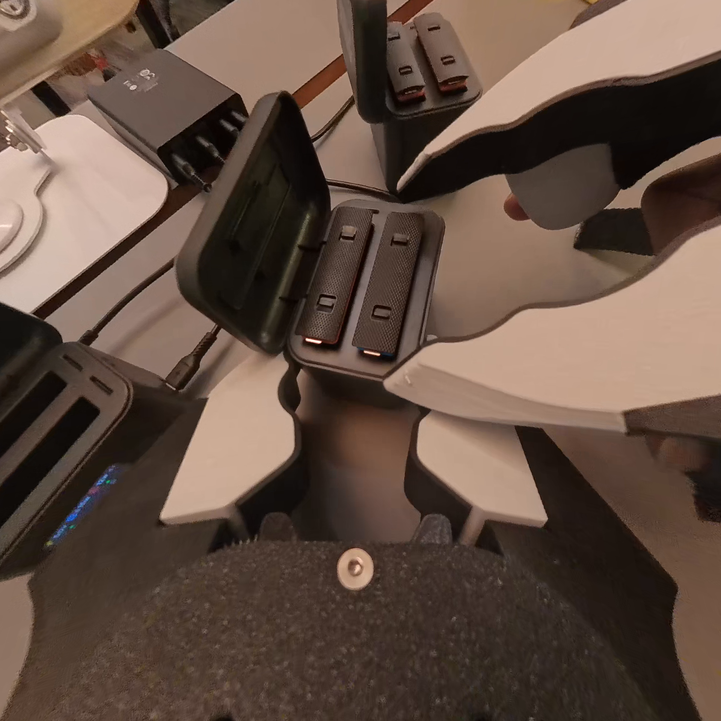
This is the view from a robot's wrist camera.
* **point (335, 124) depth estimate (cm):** 21.9
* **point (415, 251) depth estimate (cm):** 10.8
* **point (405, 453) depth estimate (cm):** 13.8
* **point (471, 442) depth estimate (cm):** 7.7
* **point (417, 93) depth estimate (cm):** 14.0
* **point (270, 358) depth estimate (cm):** 10.8
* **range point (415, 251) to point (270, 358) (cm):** 6.5
